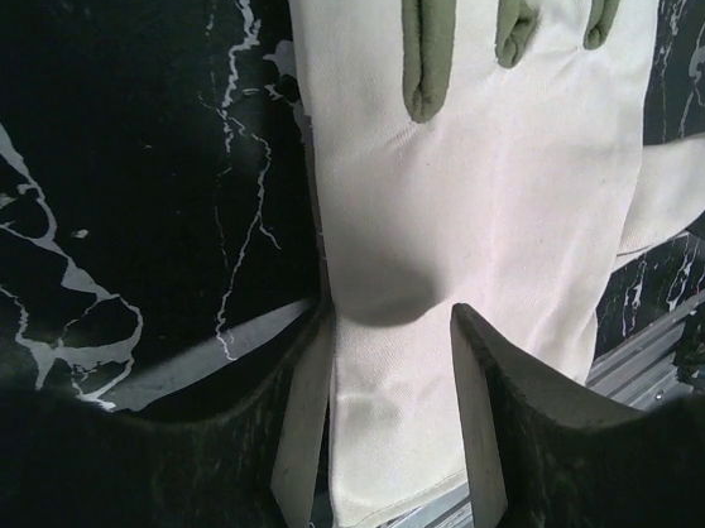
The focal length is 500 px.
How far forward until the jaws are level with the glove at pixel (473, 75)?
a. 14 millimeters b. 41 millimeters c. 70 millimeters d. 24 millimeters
b
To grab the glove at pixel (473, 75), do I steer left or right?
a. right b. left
a
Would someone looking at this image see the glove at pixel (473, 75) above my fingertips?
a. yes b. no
a
